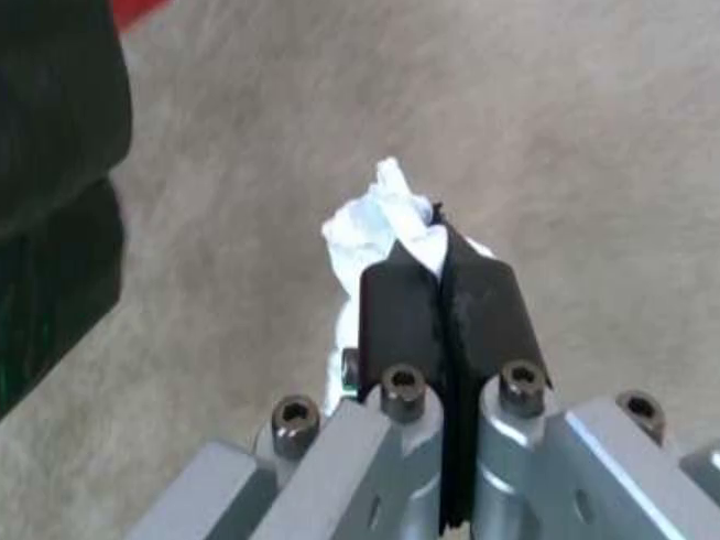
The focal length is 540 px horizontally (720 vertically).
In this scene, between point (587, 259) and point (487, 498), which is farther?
point (587, 259)

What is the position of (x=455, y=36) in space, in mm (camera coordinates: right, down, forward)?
(59, -109, 328)

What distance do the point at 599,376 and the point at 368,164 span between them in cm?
17.1

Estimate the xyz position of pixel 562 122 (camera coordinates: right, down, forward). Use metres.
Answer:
(0.119, -0.065, 0.310)

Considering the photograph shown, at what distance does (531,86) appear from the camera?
1.032 ft

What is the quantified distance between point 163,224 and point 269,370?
11.6 cm

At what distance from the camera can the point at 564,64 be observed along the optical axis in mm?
308

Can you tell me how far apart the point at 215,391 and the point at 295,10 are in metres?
0.208

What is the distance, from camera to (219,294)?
1.277 feet

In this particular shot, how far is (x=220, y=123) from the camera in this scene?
38.4 cm

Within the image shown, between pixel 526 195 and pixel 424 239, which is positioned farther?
pixel 526 195

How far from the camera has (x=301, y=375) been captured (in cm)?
37.1

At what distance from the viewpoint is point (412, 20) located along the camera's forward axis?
0.336m

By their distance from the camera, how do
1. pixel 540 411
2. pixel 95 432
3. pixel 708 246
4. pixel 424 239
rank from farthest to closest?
1. pixel 95 432
2. pixel 708 246
3. pixel 424 239
4. pixel 540 411

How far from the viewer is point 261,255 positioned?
378 mm

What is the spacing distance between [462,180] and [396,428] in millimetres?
262

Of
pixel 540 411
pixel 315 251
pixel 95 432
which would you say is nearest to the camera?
pixel 540 411

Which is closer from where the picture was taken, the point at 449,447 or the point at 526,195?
the point at 449,447

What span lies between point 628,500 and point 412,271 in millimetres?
65

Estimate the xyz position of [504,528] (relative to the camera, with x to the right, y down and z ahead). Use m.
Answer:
(0.026, 0.034, 0.095)

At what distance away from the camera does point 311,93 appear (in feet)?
1.184

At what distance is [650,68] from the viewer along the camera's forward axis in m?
0.293

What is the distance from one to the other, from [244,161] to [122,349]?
14.7cm
